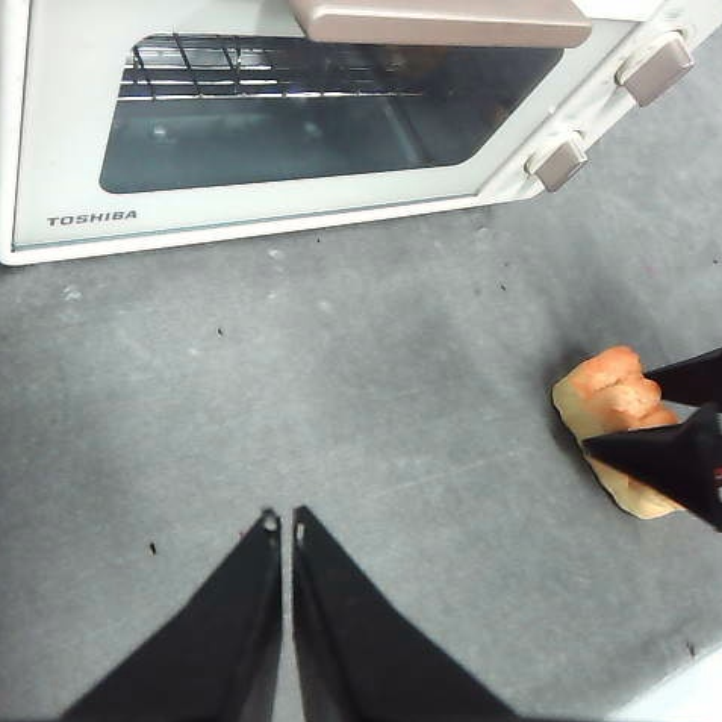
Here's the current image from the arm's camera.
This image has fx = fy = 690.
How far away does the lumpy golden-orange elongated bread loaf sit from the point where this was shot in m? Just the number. 0.415
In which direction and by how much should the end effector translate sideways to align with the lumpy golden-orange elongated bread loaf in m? right: 0.189
